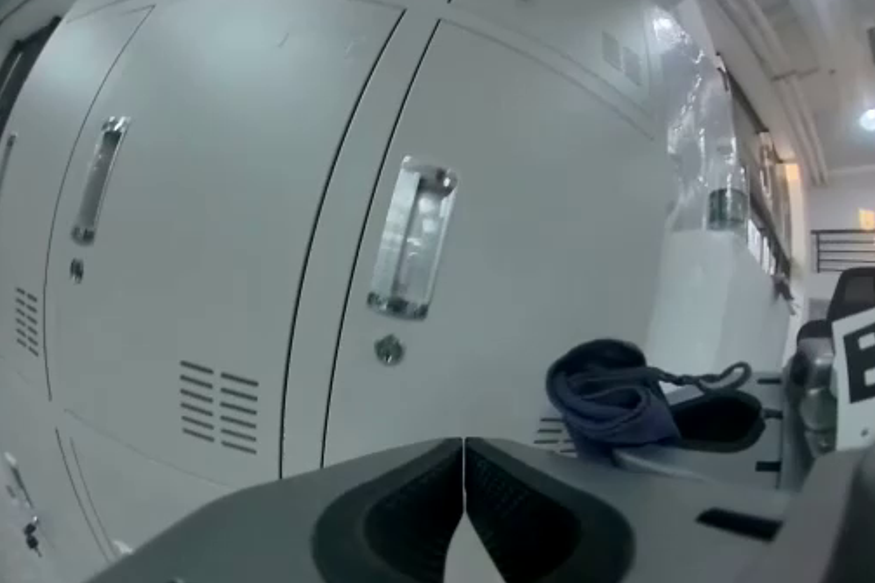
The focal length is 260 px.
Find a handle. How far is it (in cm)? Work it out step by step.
Location: (418, 213)
Edges: (394, 316), (430, 165)
Apparent size = √((430 − 394)² + (316 − 165)²) = 155 px
Actual size ≈ 11.0 cm
Distance = focal length × actual size ÷ apparent size = 260 × 11.0 ÷ 155 = 18.5 cm
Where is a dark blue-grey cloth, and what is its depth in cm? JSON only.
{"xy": [604, 388], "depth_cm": 14.1}
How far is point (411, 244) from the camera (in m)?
0.175
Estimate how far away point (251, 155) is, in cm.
13.8
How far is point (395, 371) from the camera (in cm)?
17.9
